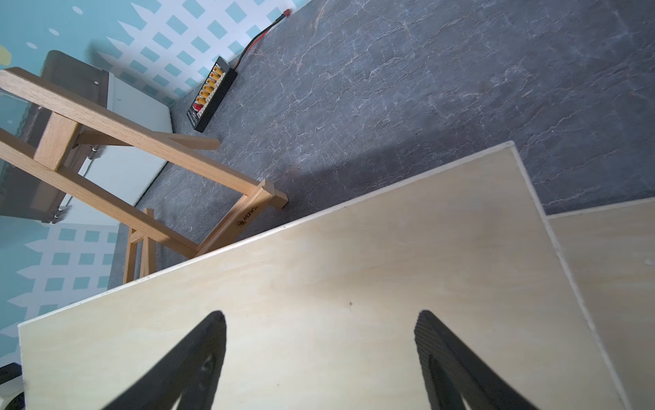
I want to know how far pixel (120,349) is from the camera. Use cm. 21 centimeters
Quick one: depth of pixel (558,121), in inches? 8 inches
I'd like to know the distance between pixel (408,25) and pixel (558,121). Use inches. 8 inches
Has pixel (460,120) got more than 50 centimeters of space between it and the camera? No
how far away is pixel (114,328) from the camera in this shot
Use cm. 21 centimeters
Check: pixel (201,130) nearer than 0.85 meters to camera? Yes
